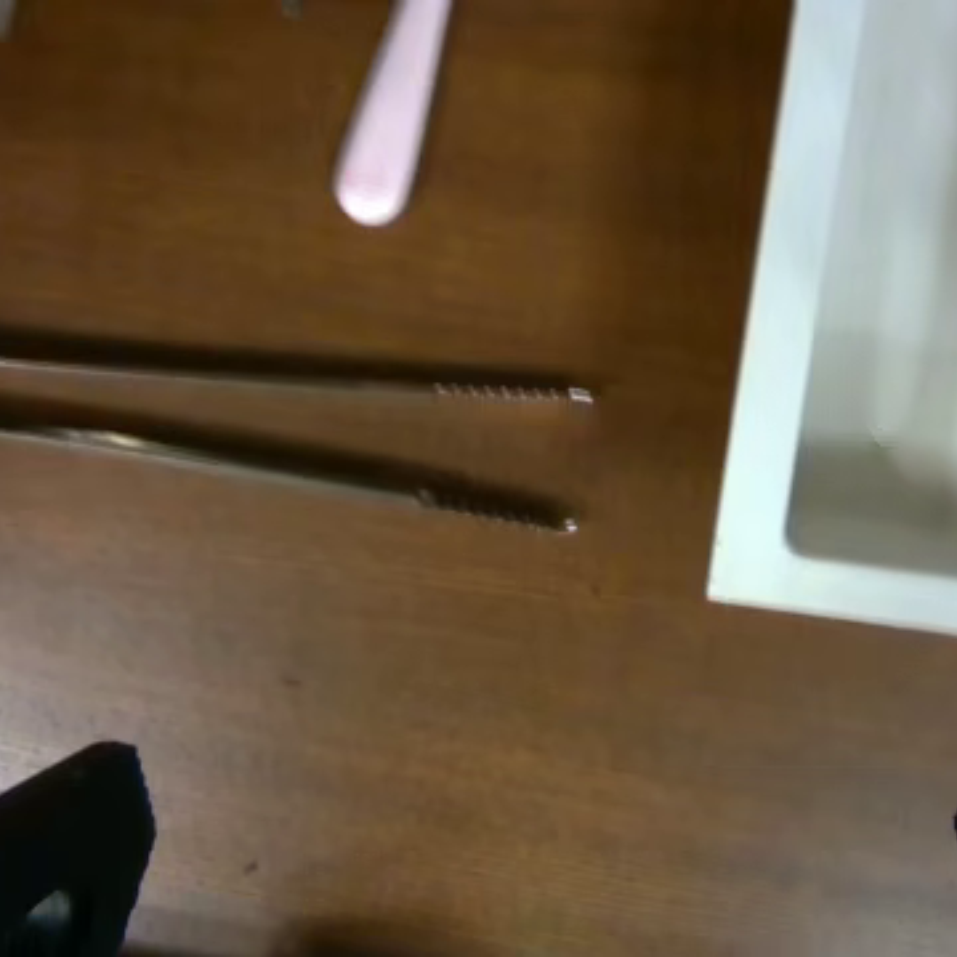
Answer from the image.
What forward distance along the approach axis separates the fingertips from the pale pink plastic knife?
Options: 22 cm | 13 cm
22 cm

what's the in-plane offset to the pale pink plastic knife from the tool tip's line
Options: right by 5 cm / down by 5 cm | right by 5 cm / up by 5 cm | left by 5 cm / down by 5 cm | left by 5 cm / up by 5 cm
left by 5 cm / up by 5 cm

